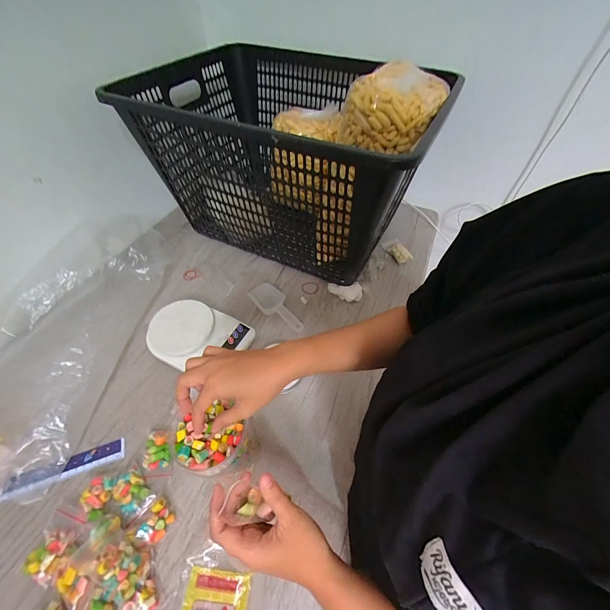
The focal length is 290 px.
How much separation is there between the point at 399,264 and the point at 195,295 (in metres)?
0.467

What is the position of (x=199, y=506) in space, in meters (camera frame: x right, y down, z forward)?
(-0.141, 0.271, 0.387)

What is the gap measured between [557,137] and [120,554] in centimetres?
101.2

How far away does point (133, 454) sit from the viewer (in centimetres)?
42.4

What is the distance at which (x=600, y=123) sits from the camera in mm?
573

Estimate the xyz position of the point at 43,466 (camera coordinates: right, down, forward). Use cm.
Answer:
(-36.8, 22.8, 40.6)

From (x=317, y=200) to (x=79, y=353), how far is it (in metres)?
0.437

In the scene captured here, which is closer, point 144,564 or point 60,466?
point 144,564

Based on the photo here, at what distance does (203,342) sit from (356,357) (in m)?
0.304

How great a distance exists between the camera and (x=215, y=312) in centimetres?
56.0

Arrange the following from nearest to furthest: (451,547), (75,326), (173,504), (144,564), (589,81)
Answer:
(451,547), (144,564), (173,504), (75,326), (589,81)

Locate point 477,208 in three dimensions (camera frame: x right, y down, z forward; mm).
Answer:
(463, -259, 771)

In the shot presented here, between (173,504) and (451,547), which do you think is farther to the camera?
(173,504)

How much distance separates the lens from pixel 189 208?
25.65 inches

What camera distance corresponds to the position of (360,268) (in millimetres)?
631

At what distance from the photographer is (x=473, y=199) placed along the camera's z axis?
0.820 meters

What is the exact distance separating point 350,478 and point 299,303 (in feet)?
1.080

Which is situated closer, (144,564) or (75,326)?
(144,564)

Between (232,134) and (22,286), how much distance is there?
515 millimetres

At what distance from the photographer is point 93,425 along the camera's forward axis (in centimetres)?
45.1

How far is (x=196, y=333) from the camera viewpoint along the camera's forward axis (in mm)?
517

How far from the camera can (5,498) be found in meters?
0.387

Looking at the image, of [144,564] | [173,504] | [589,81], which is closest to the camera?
[144,564]
